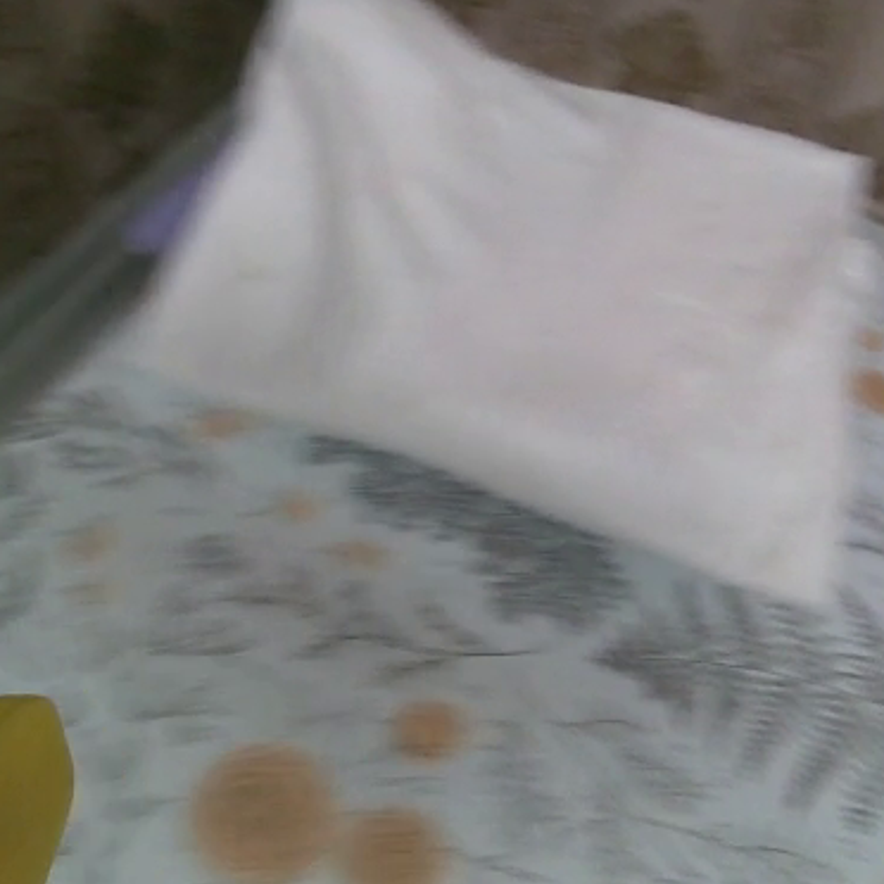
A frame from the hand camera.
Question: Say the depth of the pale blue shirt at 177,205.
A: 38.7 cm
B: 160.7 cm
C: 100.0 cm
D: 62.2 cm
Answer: A

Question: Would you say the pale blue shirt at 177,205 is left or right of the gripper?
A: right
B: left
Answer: B

